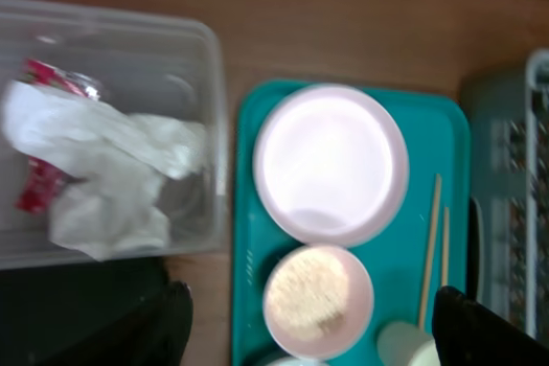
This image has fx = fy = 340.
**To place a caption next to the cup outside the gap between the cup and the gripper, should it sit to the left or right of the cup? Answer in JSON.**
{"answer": "right"}

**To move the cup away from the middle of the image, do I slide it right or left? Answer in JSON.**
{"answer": "right"}

